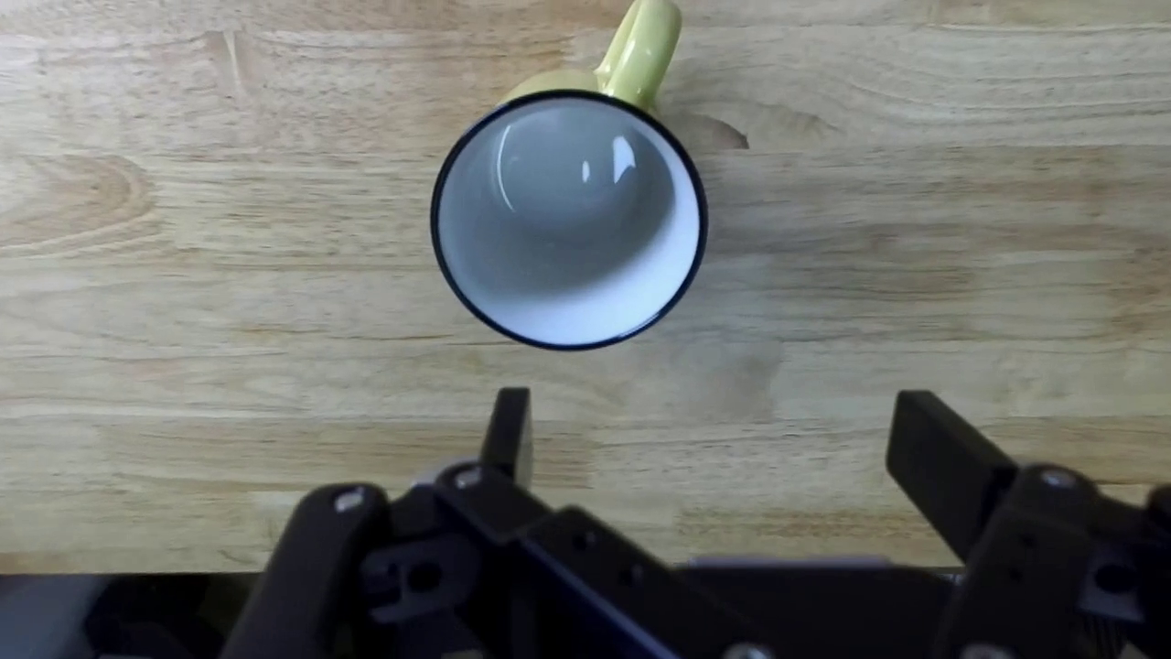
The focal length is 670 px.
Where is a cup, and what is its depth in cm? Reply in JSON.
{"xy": [567, 198], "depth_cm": 31.4}
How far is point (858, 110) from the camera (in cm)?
29.7
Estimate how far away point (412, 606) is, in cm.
10.8
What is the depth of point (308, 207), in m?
0.320
